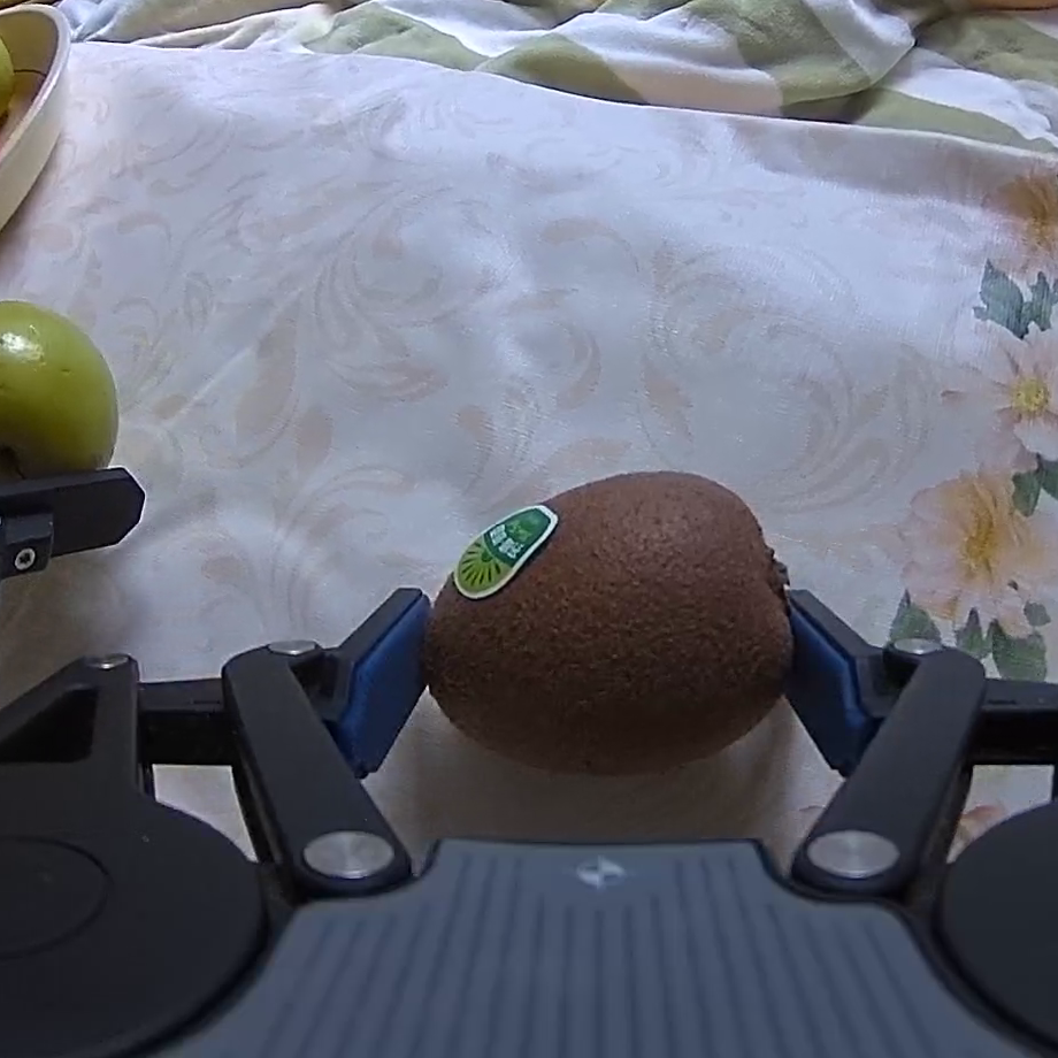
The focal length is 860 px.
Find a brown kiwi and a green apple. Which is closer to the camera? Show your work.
Brown kiwi: at (635, 643), depth ~ 11.1 cm
Green apple: at (15, 395), depth ~ 14.7 cm
Comparison: 11.1 < 14.7
Closer: brown kiwi
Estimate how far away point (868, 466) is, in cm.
18.1
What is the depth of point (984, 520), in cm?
17.0
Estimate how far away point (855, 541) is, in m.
0.172
